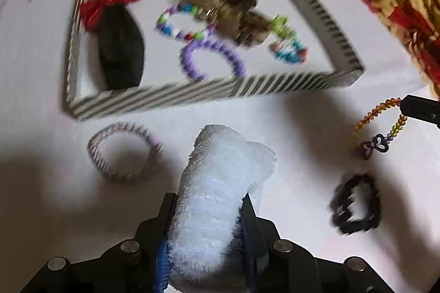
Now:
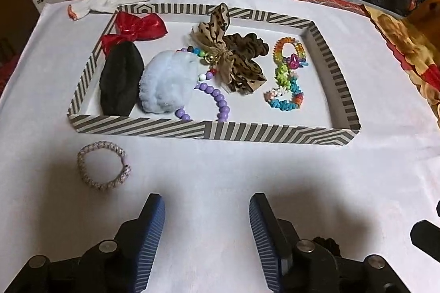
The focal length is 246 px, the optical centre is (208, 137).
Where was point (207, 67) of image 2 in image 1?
[203, 24]
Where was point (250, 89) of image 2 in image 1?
[258, 41]
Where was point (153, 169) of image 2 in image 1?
[187, 141]
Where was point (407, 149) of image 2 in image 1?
[396, 85]
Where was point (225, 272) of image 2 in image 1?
[292, 228]
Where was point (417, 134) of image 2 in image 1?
[400, 70]
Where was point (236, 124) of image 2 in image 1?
[267, 77]
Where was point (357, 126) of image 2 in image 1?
[360, 68]
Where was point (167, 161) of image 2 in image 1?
[200, 129]
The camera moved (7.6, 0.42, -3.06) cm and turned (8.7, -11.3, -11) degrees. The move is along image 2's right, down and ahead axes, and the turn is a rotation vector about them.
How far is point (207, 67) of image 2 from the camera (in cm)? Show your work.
Same point in image 1: (203, 24)
Lens distortion: too large to triangulate
Depth ≈ 32.2 cm
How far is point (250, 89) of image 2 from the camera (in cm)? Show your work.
Same point in image 1: (258, 41)
Lens distortion: too large to triangulate
Depth ≈ 28.7 cm
